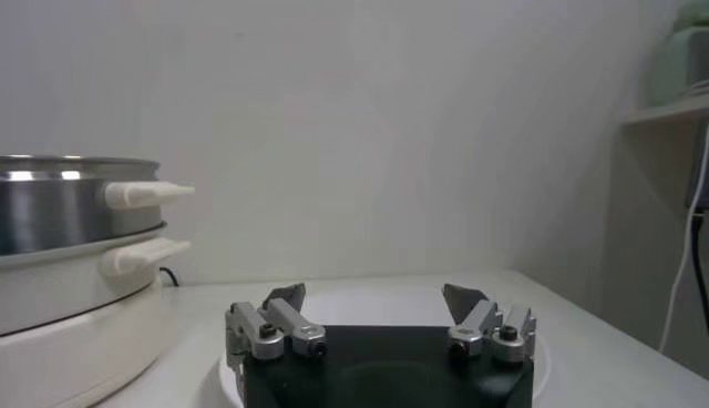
Which of the plate at <365, 312> or the surface at <168, 113> is the shorter distance from the camera? Tell me briefly.
Looks like the plate at <365, 312>.
Give me the range from the camera to the surface at <243, 68>. Tell me briefly.
Estimated at 67.1 cm.
Find the depth of the surface at <553, 306>. Answer in a sentence.
Its depth is about 54.0 cm.
Please determine how far apart the plate at <365, 312> and the surface at <537, 328> are. Answer in a sentence.
They're about 22.9 cm apart.
Which is farther away in this picture, the surface at <513, 195> or the surface at <537, 328>? Tell me briefly.
The surface at <513, 195>.
